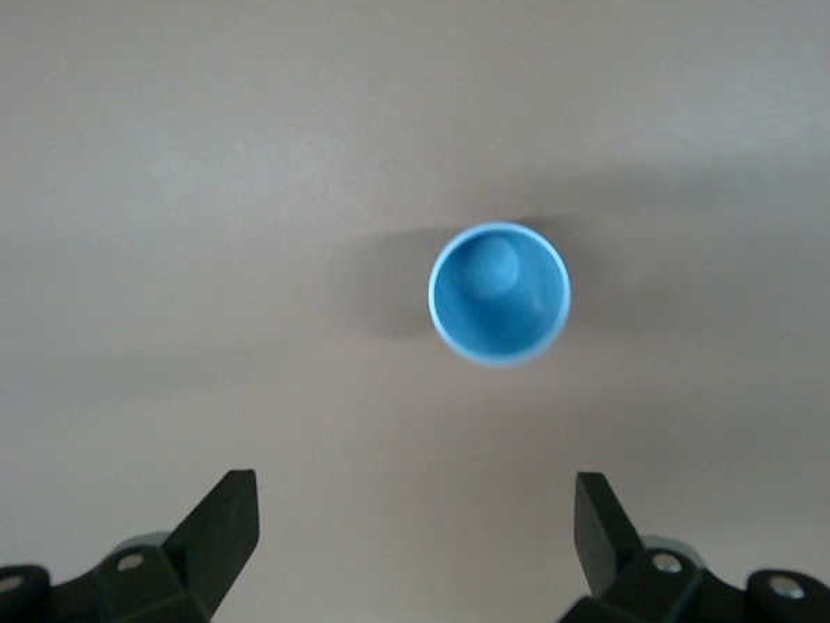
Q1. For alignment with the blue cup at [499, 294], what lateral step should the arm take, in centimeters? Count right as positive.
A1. +4.6

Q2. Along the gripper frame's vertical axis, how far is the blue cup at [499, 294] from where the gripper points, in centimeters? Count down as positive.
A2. -4.6

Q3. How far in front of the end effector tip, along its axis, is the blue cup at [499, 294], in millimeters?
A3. 234

